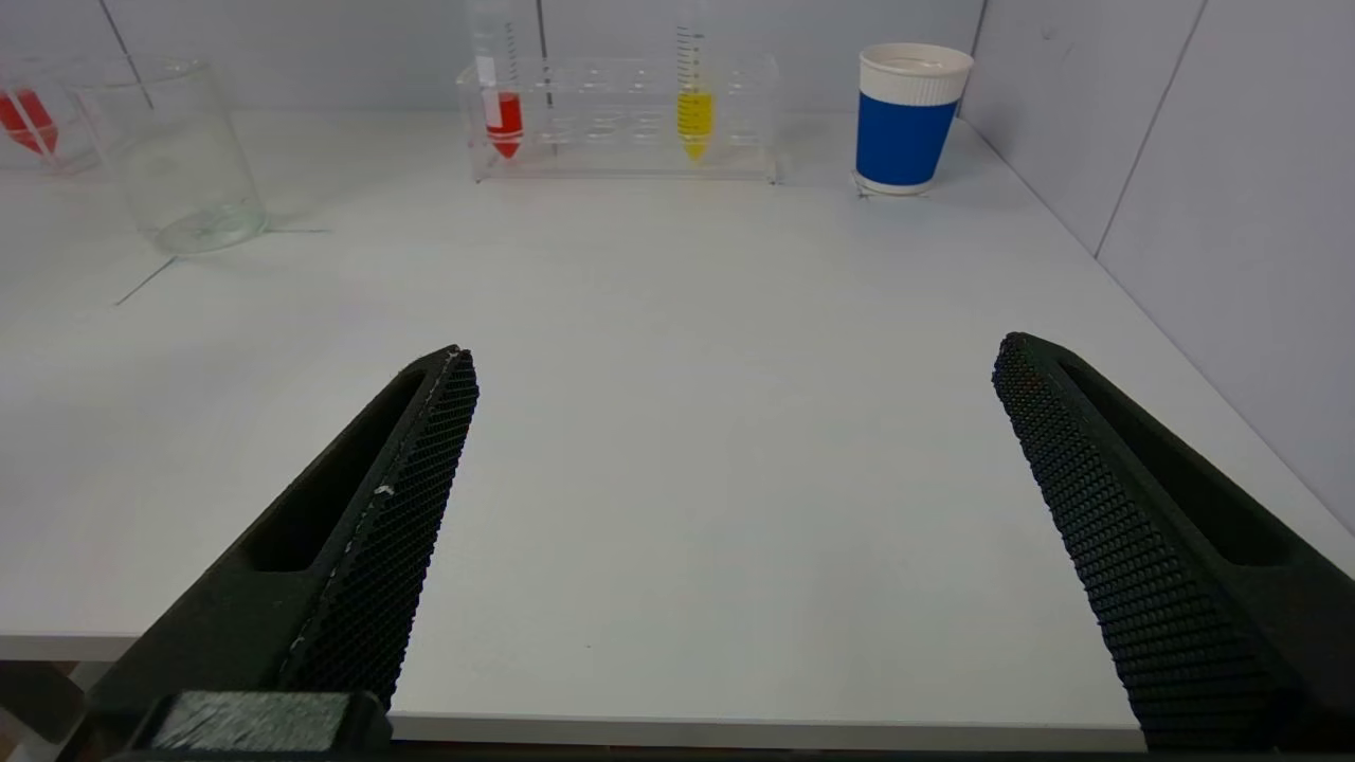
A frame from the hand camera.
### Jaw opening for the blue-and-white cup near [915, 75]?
2.5 in

